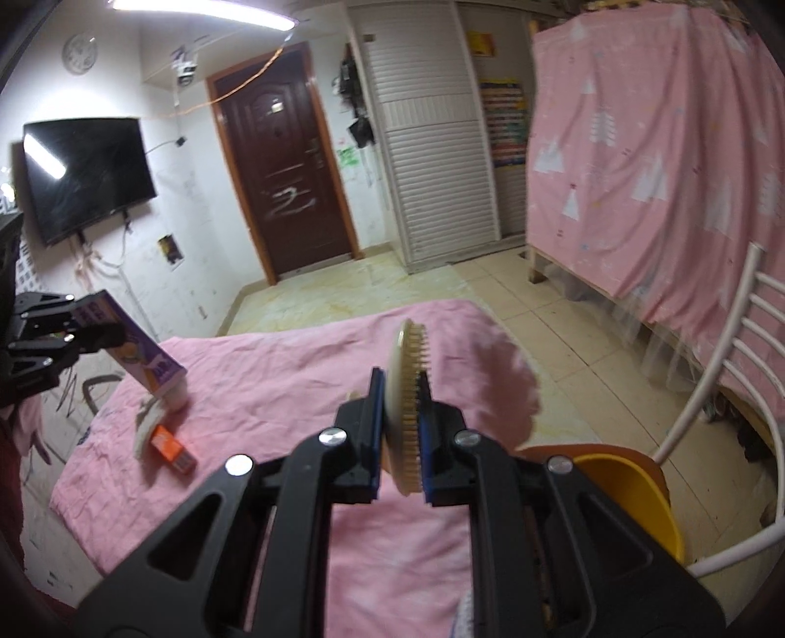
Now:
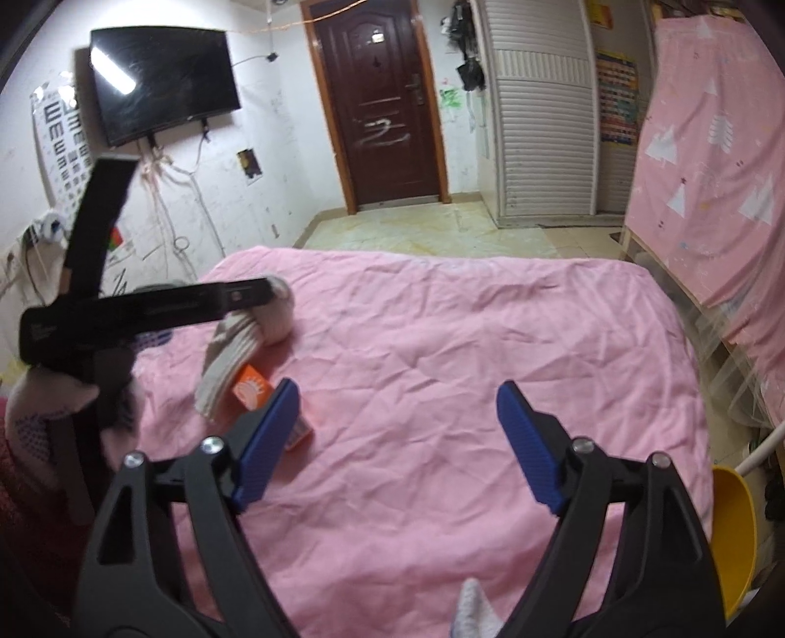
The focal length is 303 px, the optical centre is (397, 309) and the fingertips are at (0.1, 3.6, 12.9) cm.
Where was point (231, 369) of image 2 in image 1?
[149, 429]
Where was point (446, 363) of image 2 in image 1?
[271, 409]
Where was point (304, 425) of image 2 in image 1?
[191, 458]
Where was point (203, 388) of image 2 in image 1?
[135, 444]
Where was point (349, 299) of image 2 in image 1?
[222, 374]
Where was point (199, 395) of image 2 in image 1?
[134, 449]
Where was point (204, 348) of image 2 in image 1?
[135, 419]
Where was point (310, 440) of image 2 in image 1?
[196, 466]
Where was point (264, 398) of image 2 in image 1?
[168, 444]
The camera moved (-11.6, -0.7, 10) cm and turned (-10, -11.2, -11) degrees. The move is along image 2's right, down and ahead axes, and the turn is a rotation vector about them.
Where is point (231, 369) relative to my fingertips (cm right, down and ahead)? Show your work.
Match in image 1: (149, 429)
Lens distortion: too large to triangulate
Depth by eye ≈ 18.8 cm
Right of the camera ≈ -11.8 cm
Down from the camera ≈ 4.3 cm
Offset = (right, down, depth) − fingertips = (-11.8, 4.3, 18.8) − (0.1, 3.6, 12.9) = (-11.9, 0.7, 5.9) cm
Would closing now pinch that exact spot? no
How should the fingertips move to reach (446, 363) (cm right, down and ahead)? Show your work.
Match in image 1: (271, 409)
Lens distortion: too large to triangulate
Depth by eye ≈ 20.3 cm
Right of the camera = (x − centre x) × depth / focal length = (446 − 397) × 20.3 / 303 = 3.3 cm
Down from the camera = (y − centre y) × depth / focal length = (363 − 309) × 20.3 / 303 = 3.6 cm
Offset = (right, down, depth) − fingertips = (3.3, 3.6, 20.3) − (0.1, 3.6, 12.9) = (3.2, 0.0, 7.4) cm
Would closing now pinch that exact spot? no
